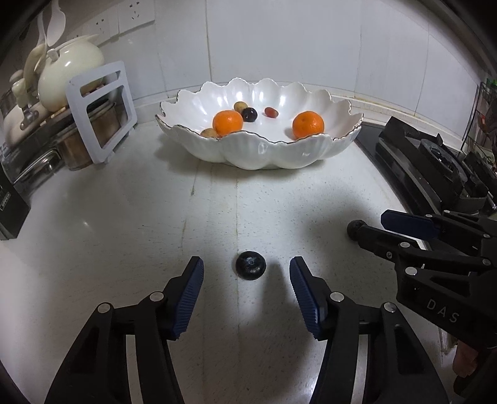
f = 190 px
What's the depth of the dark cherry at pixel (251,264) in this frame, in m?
0.133 m
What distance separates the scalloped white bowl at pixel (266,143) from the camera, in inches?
5.8 in
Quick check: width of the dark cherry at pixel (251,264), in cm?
2.2 cm
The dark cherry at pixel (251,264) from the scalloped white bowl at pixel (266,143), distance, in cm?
9.4 cm
